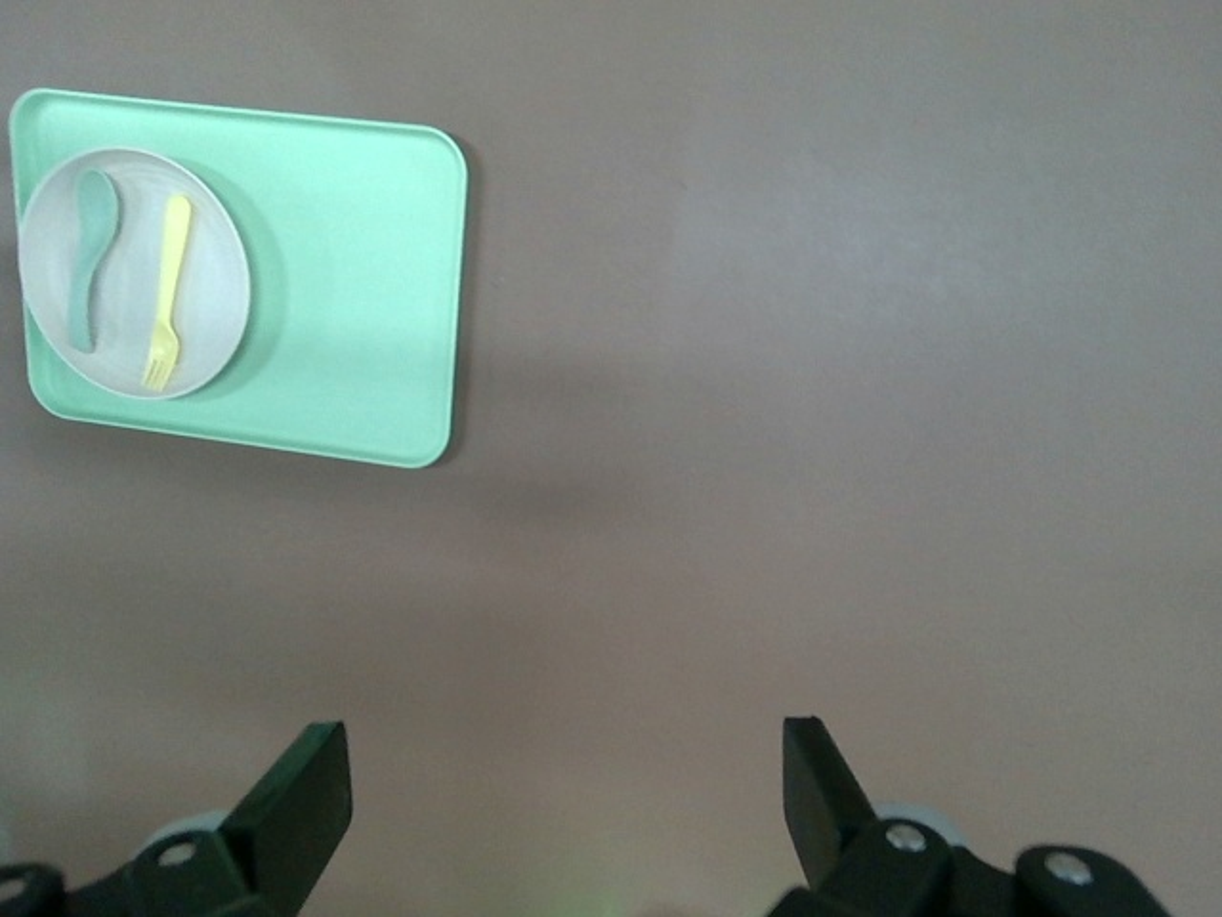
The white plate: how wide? 188 millimetres
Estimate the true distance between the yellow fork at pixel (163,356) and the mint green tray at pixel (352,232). 197 millimetres
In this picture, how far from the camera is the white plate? 606 millimetres
